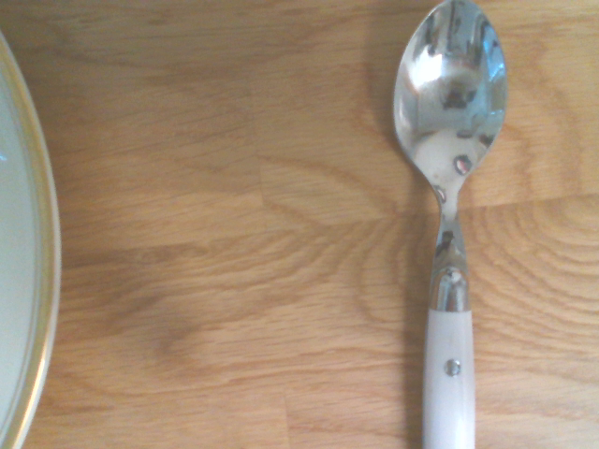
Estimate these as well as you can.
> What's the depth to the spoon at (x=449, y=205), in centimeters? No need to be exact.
about 18 centimeters
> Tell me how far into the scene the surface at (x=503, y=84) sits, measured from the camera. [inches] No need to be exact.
about 7 inches
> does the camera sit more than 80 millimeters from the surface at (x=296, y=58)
yes
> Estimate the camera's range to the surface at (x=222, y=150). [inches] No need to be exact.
about 7 inches
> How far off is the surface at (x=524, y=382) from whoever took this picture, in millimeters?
about 186 millimeters
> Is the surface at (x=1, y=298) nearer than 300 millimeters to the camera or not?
yes
